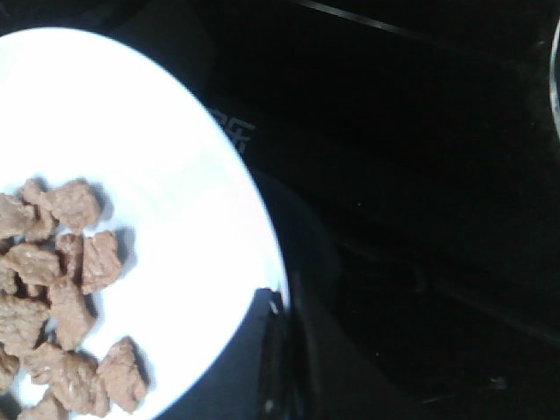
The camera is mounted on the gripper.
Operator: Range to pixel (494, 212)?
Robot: 17.8 centimeters
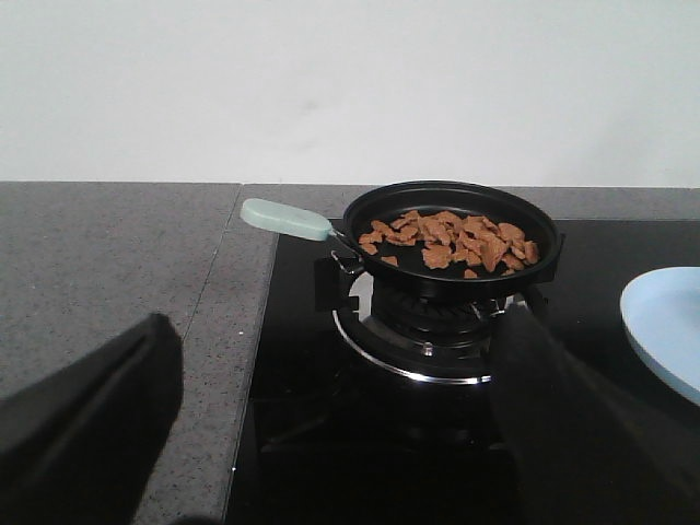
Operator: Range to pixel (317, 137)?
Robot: 66.9 centimeters
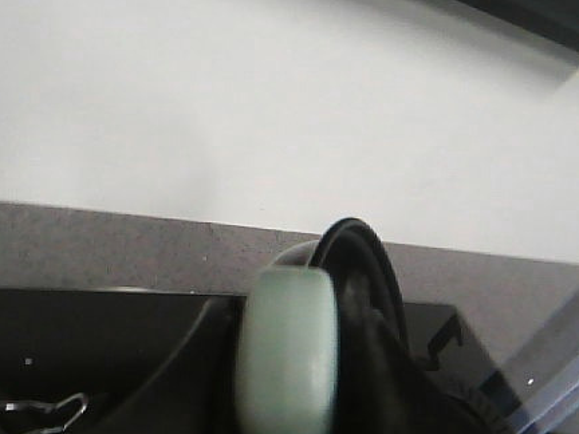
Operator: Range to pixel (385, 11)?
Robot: 56.0 centimeters
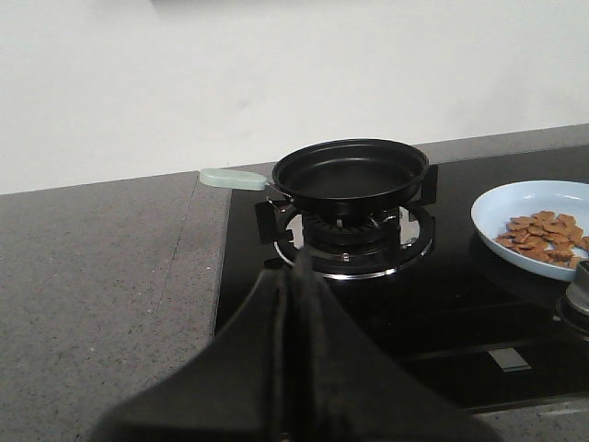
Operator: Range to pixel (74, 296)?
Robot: 47.8 centimeters
